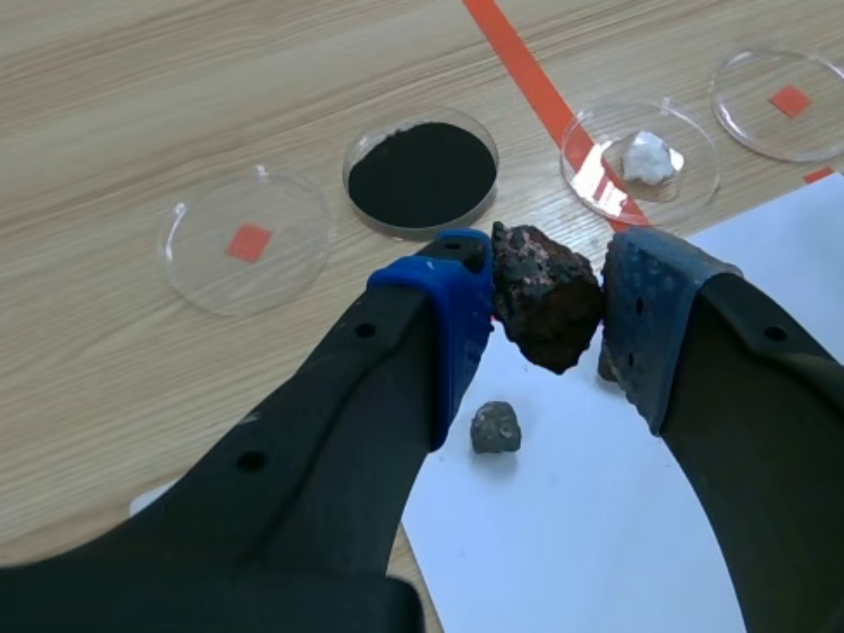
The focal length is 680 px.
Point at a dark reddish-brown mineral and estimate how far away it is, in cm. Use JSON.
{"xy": [542, 294], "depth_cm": 13.7}
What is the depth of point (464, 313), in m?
0.123
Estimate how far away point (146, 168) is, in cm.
40.1
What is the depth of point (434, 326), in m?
0.116
